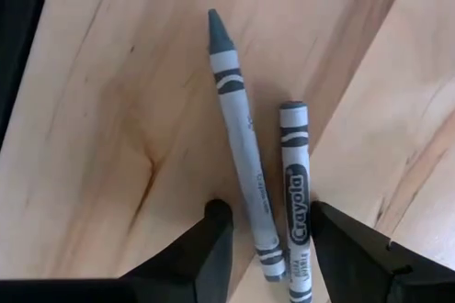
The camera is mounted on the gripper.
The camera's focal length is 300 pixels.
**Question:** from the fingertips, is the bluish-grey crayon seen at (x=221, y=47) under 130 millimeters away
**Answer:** yes

